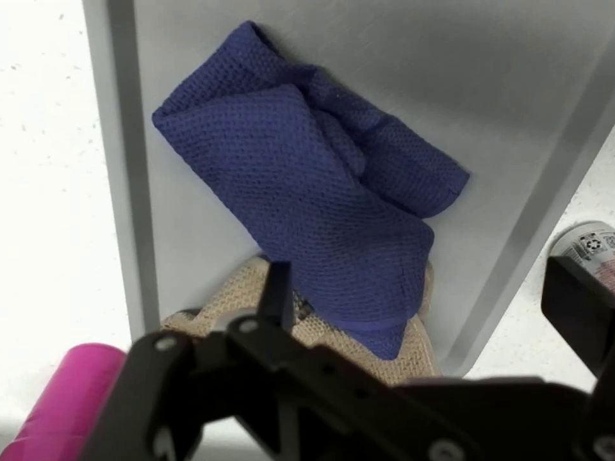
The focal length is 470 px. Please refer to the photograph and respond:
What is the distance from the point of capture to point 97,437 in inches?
3.21

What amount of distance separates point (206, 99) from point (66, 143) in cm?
9.9

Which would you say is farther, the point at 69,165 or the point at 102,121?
the point at 69,165

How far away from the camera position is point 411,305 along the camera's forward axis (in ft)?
1.001

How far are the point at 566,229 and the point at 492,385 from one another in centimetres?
31.2

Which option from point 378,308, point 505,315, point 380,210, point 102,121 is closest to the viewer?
point 380,210

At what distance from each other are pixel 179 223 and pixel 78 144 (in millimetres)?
81

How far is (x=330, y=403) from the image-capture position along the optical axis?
0.081 m

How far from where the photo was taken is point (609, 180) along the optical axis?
32.7 centimetres

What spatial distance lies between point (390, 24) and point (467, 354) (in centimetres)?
30.1

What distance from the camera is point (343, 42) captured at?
26.0cm

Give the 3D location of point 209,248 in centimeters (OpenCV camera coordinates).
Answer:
(-7.2, 1.3, 35.1)

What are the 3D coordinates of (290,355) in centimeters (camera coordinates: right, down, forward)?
(-0.4, 2.6, 9.9)

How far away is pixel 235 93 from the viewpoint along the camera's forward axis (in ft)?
0.860

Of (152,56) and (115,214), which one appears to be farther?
(115,214)

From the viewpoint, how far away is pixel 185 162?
30.6cm

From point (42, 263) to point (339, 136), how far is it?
0.250m

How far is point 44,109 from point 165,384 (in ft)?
0.813

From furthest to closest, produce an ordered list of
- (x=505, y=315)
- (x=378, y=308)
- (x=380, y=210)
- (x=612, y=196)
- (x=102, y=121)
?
1. (x=505, y=315)
2. (x=612, y=196)
3. (x=378, y=308)
4. (x=102, y=121)
5. (x=380, y=210)

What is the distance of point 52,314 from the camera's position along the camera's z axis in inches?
15.43

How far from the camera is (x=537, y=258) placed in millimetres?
349

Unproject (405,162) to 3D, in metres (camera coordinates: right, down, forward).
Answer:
(0.063, -0.043, 0.297)

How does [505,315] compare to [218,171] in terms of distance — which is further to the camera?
[505,315]
